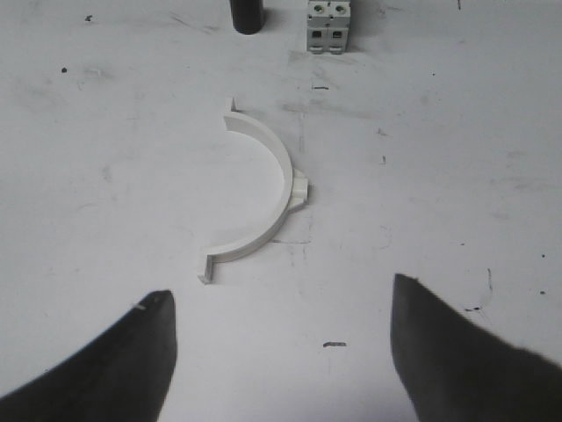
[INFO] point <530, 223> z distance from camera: 324 mm
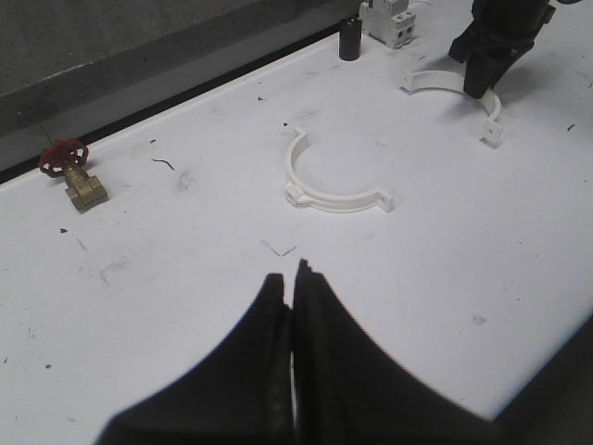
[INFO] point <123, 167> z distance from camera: 519 mm
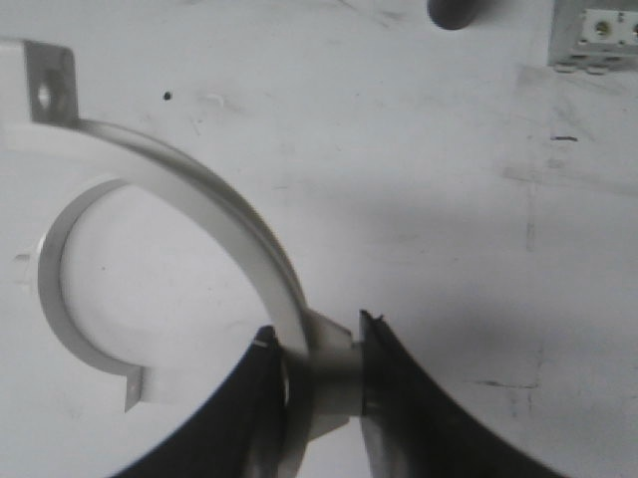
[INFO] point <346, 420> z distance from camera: 112 mm
